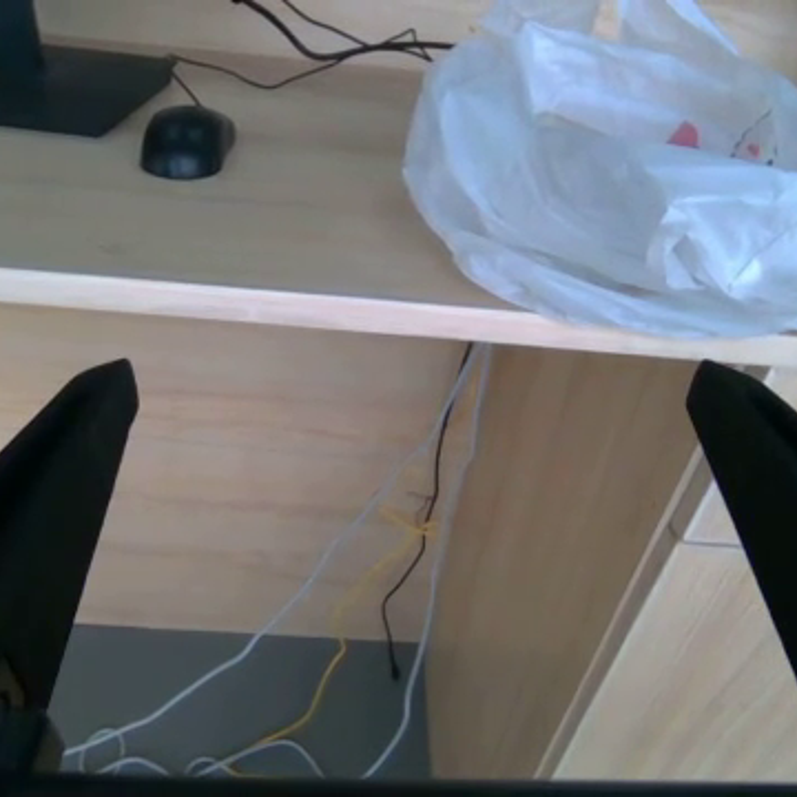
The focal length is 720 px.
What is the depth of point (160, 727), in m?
1.086
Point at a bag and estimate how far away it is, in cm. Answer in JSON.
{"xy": [643, 191], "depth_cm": 25.2}
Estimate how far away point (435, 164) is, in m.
0.364
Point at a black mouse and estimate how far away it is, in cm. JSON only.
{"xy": [191, 133], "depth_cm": 43.8}
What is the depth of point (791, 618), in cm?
9.9
